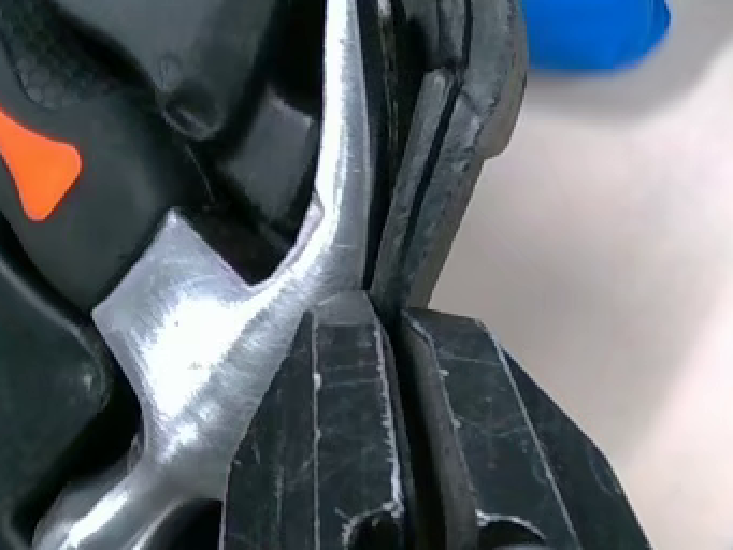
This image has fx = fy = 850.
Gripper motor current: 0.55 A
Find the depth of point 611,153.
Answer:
9.9 inches
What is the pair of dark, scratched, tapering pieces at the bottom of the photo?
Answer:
They appear to be the jaws of the gripper.
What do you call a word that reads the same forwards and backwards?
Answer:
A palindrome
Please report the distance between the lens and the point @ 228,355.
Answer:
4.8 inches
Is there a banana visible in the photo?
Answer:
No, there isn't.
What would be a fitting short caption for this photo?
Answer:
Robot gripper close to metal and black parts
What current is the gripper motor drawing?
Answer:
0.55 A
